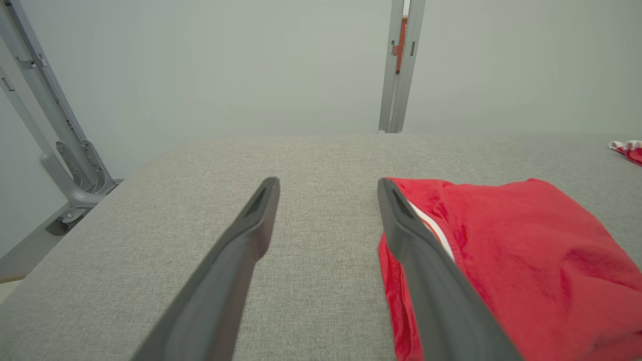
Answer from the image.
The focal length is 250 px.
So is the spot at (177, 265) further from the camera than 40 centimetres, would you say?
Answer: nope
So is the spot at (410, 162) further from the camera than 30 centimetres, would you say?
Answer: yep
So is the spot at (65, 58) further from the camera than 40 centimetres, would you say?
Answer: yep
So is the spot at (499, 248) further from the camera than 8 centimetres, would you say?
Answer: yep
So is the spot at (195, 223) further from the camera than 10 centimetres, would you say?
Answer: yep
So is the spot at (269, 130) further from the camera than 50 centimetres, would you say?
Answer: yep
